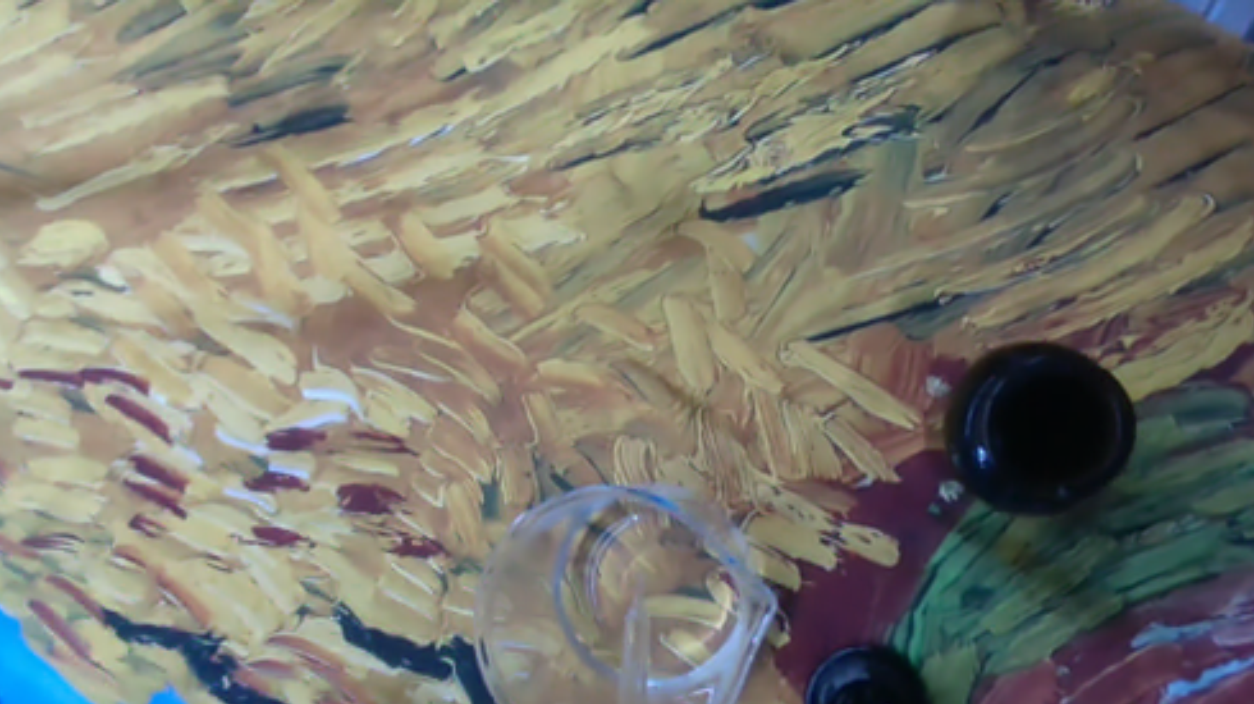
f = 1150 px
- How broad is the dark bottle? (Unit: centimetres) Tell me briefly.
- The dark bottle: about 5.5cm.
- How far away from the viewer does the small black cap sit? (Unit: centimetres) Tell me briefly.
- 42.1cm.
